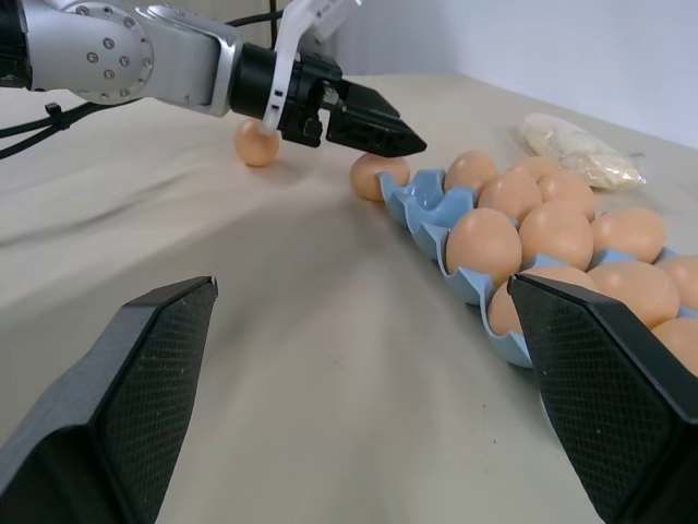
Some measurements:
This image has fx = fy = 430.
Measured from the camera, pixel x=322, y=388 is 196 millimeters away.
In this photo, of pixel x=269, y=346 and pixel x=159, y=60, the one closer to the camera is pixel x=269, y=346.
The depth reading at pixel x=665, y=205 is 412 millimeters.
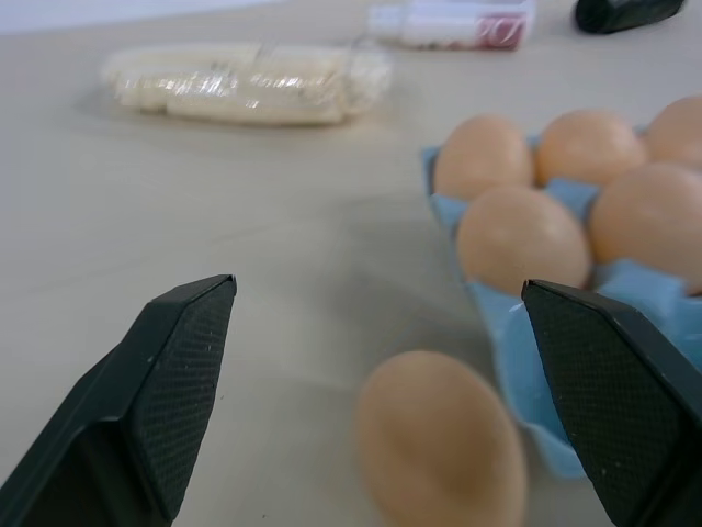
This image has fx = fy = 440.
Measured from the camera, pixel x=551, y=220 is 142 millimeters away.
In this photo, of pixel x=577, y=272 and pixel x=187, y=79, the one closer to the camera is pixel x=577, y=272.
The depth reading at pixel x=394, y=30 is 409 millimeters.
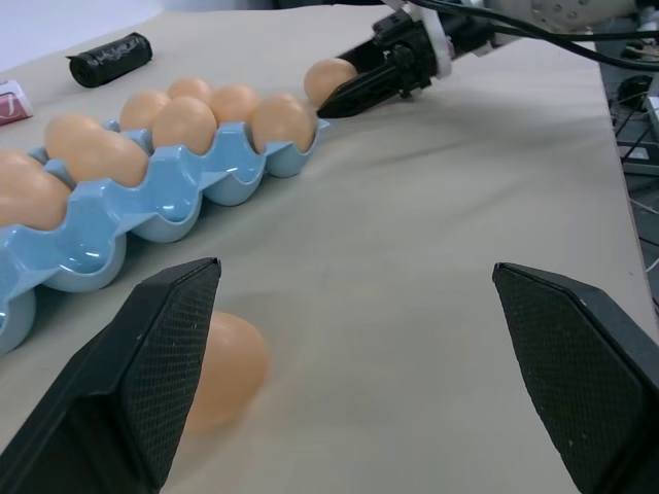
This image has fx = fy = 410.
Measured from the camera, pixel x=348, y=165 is 310 millimeters away.
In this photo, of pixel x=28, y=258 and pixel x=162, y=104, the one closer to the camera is pixel x=28, y=258.
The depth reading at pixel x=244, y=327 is 155 millimeters.
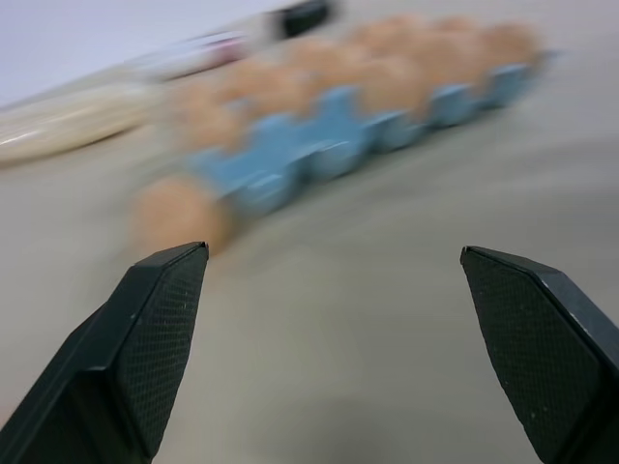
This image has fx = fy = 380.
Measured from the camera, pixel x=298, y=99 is 219 millimeters away.
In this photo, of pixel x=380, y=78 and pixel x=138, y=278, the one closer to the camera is pixel x=138, y=278.
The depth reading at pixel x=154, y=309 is 68 millimeters.
